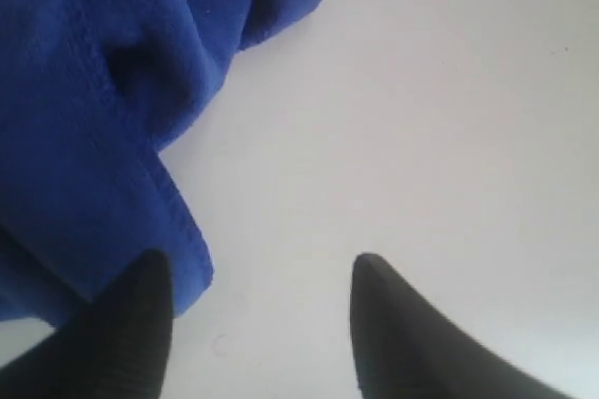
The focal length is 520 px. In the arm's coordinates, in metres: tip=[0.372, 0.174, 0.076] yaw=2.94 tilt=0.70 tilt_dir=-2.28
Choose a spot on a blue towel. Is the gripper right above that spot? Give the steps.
Blue towel: pixel (82, 40)
Going straight down, the gripper lands at: (176, 287)
Offset right in the picture ≈ -0.043 m
Offset up in the picture ≈ 0.059 m
Picture right, in the arm's axes = (cos(yaw), sin(yaw)) = (cos(2.94), sin(2.94)) = (-0.980, 0.200)
Picture up, in the arm's axes = (-sin(yaw), cos(yaw)) = (-0.200, -0.980)
Move = offset right * picture right + offset up * picture up = -0.043 * (-0.980, 0.200) + 0.059 * (-0.200, -0.980) = (0.030, -0.066) m
New position = tip + move = (0.372, 0.174) + (0.030, -0.066) = (0.402, 0.108) m
Length of the move = sqrt(0.030^2 + (-0.066)^2) = 0.072 m
Lined up (within 0.02 m)? 0.072 >= 0.02, so no
